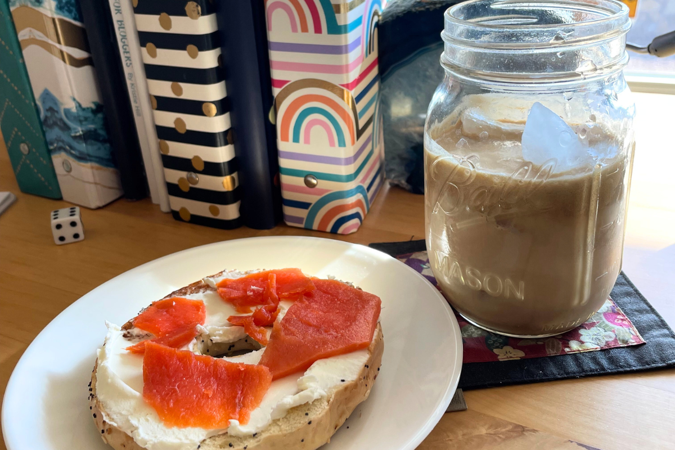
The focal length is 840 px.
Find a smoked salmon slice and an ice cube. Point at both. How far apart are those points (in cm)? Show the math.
Smoked salmon slice: pixel (201, 388), depth ≈ 29.4 cm
Ice cube: pixel (552, 140), depth ≈ 30.3 cm
Gap across the image ≈ 15.2 cm
Depth gap = 30.3 - 29.4 = 0.9 cm
Total distance = sqrt(gap across the image^2 + depth gap^2) = sqrt(15.2^2 + 0.9^2) = 15.2 cm
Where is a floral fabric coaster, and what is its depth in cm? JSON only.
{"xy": [524, 349], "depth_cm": 33.8}
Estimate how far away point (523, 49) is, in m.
0.301
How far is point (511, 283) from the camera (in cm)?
32.4
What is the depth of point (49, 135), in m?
0.456
